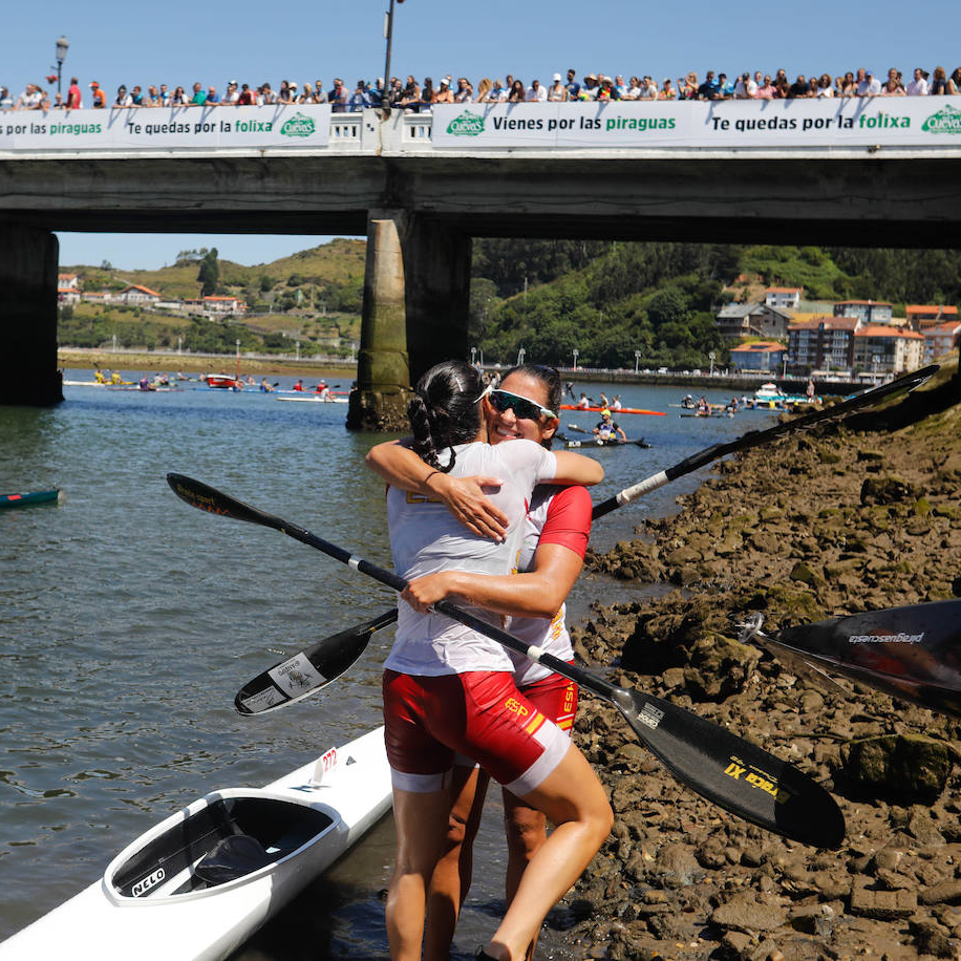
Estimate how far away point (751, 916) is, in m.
4.520
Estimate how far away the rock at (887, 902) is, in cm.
438.7
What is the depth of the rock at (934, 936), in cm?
404.7
